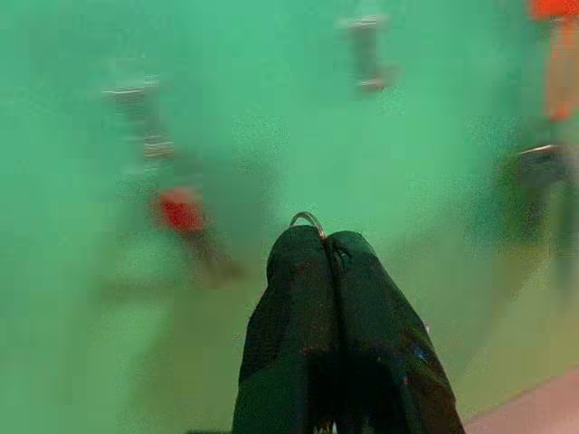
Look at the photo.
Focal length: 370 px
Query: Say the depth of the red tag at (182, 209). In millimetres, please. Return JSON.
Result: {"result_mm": 148}
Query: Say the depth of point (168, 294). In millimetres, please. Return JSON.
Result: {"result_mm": 164}
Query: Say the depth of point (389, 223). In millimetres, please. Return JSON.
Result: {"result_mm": 186}
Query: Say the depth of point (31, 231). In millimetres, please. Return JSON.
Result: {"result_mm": 133}
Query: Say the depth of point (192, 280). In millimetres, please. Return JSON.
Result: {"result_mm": 164}
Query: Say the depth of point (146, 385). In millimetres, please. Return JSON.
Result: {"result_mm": 181}
